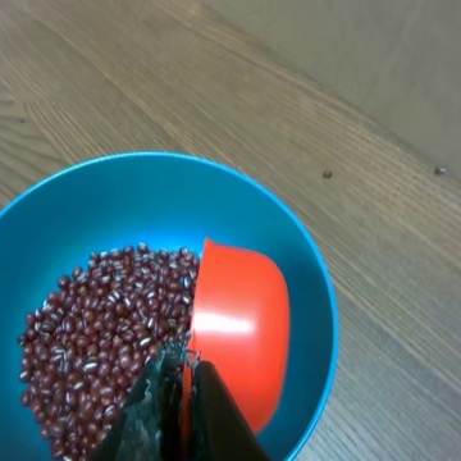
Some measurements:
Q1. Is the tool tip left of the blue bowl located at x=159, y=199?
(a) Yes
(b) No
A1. b

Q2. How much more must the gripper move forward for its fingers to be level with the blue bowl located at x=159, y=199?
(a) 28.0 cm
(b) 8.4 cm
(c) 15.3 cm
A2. c

